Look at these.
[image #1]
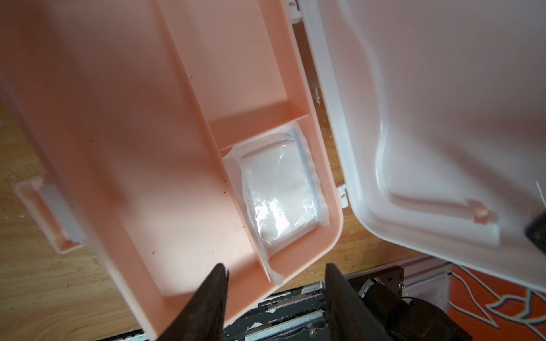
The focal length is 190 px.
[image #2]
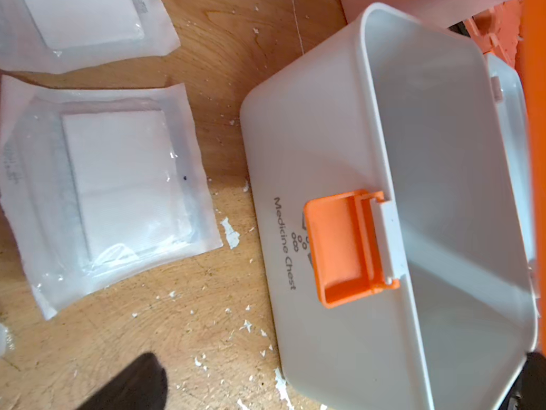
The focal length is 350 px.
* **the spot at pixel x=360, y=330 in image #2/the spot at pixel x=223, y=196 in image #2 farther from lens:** spot at pixel x=223, y=196 in image #2
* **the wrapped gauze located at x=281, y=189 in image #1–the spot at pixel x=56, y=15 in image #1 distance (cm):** 17.1
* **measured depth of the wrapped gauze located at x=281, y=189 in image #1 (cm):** 16.6
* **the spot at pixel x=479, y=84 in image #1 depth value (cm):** 9.0
